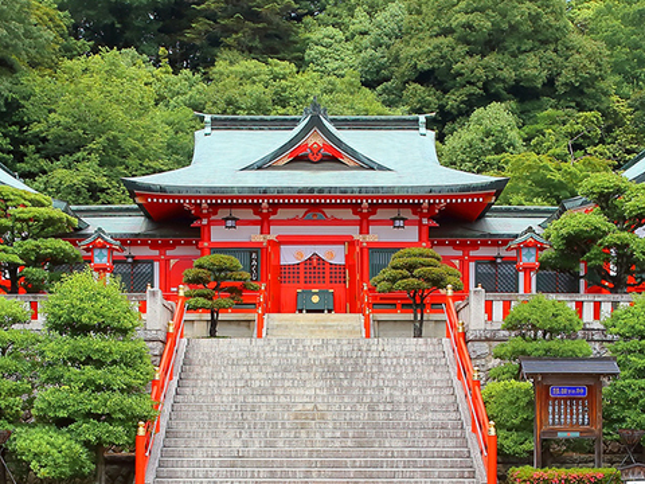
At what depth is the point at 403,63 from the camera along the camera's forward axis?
159 ft

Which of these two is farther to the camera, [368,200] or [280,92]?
[280,92]

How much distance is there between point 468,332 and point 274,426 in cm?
443

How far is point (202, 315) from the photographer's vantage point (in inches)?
953

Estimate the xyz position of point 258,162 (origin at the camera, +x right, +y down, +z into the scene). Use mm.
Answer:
(-1747, -2188, 27003)

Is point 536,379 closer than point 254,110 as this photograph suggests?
Yes

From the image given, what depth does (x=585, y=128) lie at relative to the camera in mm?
43414

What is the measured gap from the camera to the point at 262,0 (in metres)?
51.9

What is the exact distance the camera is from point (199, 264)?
74.0 ft

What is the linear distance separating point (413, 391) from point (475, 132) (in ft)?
79.3

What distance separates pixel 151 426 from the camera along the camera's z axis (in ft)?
54.5

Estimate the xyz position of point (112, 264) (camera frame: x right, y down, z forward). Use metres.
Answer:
(-5.60, 0.59, 26.23)

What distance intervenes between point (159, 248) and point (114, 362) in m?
11.7

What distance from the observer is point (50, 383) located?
16.3 m

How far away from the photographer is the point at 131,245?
27917mm

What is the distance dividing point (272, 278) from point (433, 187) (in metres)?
4.91

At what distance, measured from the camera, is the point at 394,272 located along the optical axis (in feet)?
71.7

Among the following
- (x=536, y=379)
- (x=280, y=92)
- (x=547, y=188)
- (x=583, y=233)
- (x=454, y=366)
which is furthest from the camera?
(x=280, y=92)

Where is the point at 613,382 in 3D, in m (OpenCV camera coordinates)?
(5.05, 2.44, 17.24)

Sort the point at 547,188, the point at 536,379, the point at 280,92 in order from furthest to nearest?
the point at 280,92, the point at 547,188, the point at 536,379

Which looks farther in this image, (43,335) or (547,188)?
(547,188)

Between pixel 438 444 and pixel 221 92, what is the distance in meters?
29.5

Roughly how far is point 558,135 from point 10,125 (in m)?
23.4
